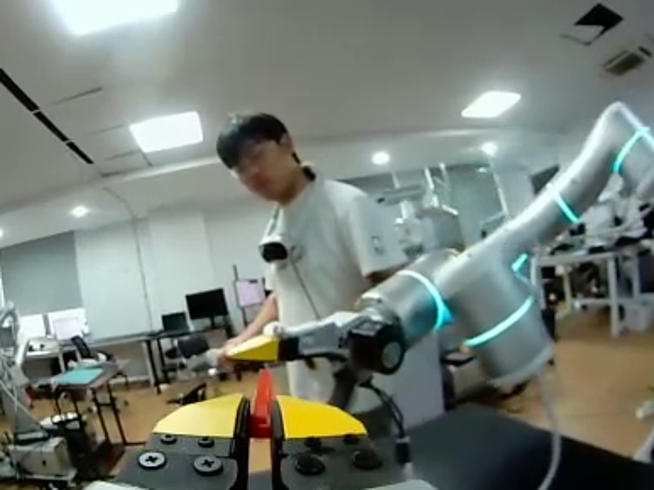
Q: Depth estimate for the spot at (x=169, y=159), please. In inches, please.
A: Approx. 138.1 inches.
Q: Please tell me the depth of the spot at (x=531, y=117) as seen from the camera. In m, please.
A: Approx. 4.825 metres.
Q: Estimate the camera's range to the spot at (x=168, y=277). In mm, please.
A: Approx. 4496 millimetres.
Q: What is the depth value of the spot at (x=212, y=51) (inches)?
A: Approx. 77.4 inches.
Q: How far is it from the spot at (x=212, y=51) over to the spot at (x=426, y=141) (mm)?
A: Approx. 3408 millimetres.
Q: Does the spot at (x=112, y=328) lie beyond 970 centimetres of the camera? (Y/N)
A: N.
